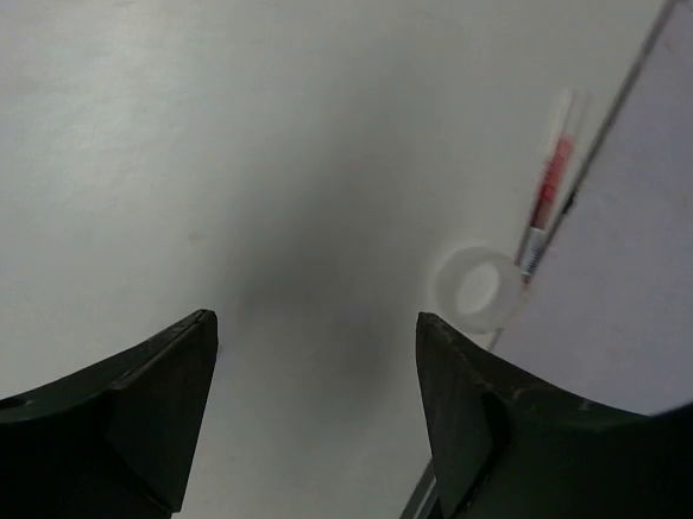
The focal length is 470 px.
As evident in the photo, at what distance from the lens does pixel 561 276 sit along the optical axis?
31.8 centimetres

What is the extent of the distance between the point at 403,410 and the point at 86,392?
0.259m

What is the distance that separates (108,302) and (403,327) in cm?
17.3

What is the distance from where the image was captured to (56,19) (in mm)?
212

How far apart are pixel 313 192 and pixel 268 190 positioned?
2.5cm

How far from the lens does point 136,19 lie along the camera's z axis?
220mm

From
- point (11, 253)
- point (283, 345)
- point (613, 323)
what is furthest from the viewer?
point (613, 323)

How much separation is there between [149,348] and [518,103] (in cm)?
25.6

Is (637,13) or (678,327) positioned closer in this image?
(637,13)

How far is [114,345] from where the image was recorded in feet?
0.831

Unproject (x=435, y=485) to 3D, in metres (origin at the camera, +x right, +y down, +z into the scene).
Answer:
(0.064, 0.162, 0.332)

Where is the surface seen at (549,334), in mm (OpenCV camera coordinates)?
(141, 52, 327)

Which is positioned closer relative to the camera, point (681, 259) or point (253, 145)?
point (253, 145)

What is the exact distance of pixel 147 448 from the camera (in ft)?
0.306

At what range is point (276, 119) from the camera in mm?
248

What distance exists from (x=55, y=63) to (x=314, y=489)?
0.951 ft

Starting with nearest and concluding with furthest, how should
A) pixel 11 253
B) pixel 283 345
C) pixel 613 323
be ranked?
1. pixel 11 253
2. pixel 283 345
3. pixel 613 323

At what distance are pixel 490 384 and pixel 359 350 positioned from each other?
0.691 feet

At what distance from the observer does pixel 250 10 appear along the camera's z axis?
23.2 cm

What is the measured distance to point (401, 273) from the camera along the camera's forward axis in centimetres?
28.8

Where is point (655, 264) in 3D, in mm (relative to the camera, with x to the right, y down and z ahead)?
(219, 3, 336)

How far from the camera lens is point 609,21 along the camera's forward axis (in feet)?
0.930

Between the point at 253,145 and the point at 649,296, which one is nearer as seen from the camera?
the point at 253,145
